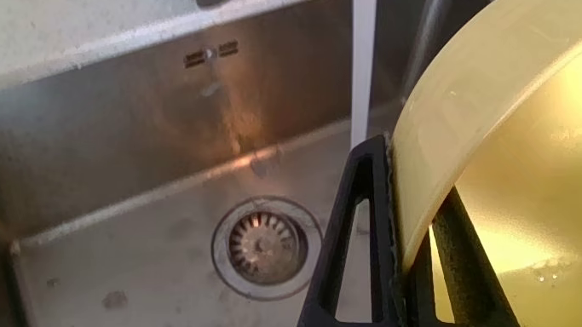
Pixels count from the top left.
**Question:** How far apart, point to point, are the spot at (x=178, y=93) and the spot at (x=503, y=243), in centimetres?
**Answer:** 40.1

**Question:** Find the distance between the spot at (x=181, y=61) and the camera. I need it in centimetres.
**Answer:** 49.2

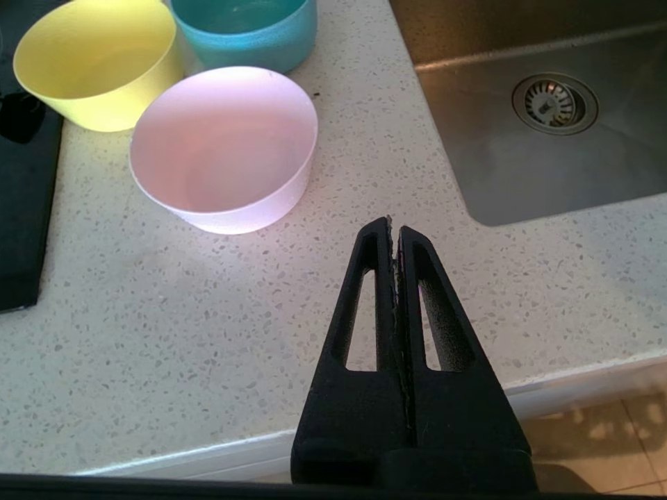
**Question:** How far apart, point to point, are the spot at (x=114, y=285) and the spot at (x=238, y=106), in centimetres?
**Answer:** 14.7

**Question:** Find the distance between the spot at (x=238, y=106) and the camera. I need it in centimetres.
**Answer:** 32.2

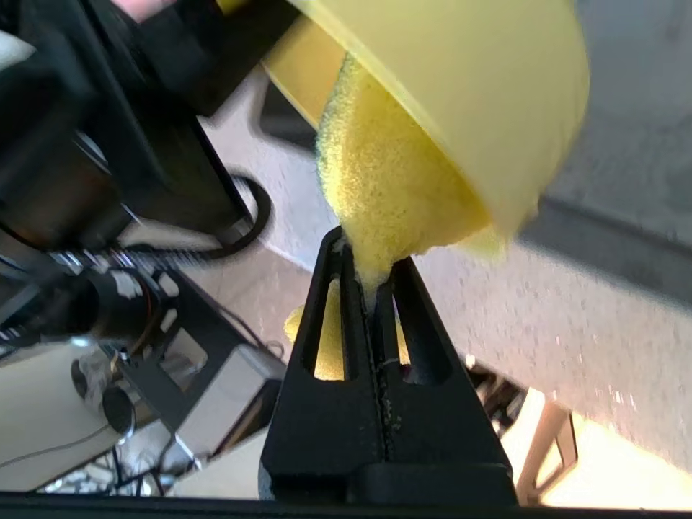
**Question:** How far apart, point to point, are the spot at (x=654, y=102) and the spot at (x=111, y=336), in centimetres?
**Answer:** 63.4

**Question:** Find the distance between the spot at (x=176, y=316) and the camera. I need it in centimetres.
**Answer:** 56.7

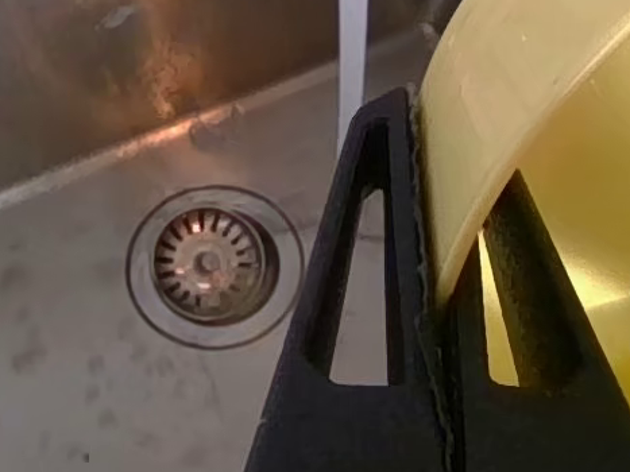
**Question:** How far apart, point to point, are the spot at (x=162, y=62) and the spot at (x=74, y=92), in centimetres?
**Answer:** 6.0

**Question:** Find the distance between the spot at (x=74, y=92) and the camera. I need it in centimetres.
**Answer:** 56.0

